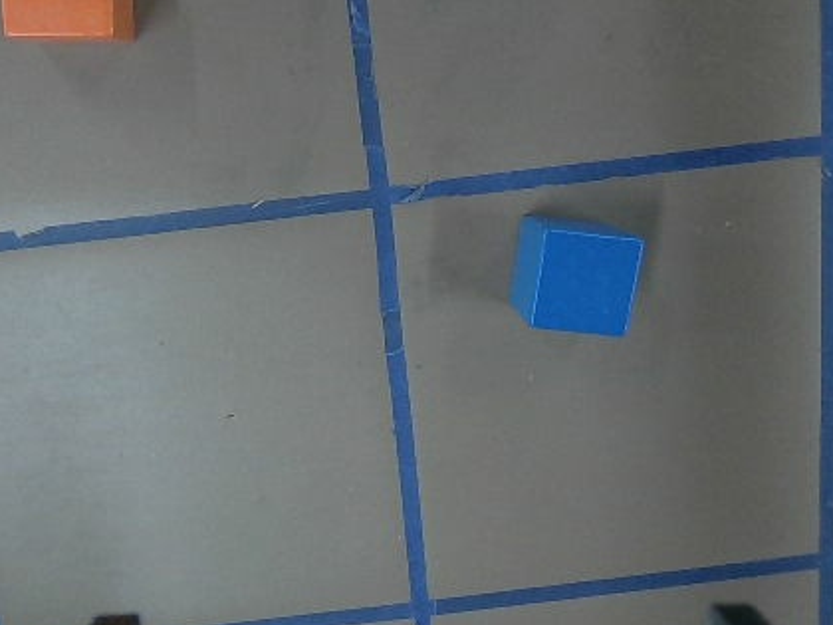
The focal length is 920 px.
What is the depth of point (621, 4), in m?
0.469
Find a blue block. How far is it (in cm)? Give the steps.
Pixel: (576, 272)
Edge pixels: (514, 269), (636, 284)
Span in pixels = √((636 - 514)² + (284 - 269)²) = 123 px
Physical span ≈ 6.3 cm
Depth = focal length × physical span / span in pixels = 920 × 6.3 / 123 = 47.1 cm
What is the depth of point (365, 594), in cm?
53.5
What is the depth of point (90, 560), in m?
0.525
